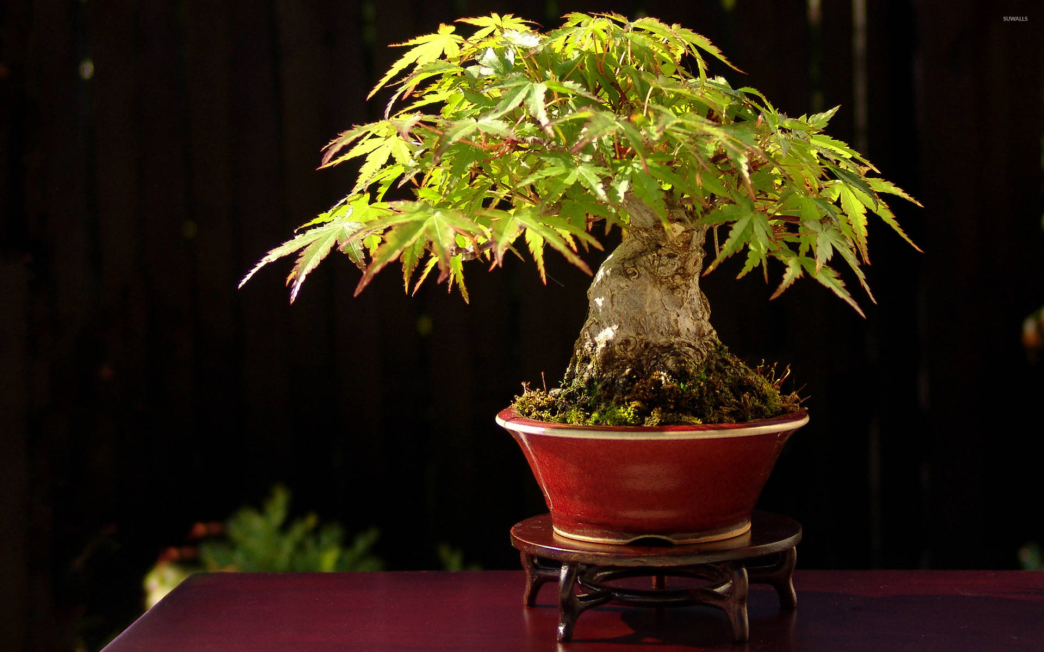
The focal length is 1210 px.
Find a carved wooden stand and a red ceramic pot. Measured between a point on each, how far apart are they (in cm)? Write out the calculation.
Carved wooden stand: at (660, 563), depth ~ 52.4 cm
Red ceramic pot: at (652, 477), depth ~ 53.5 cm
Gap in the image plane ~ 3.6 cm
Depth gap = 53.5 - 52.4 = 1.1 cm
Straight-line distance = sqrt(gap in the image plane**2 + depth gap**2) = sqrt(3.6**2 + 1.1**2) = 3.8 cm
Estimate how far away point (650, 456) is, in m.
0.530
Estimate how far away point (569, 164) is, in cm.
50.8
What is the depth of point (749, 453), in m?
0.542
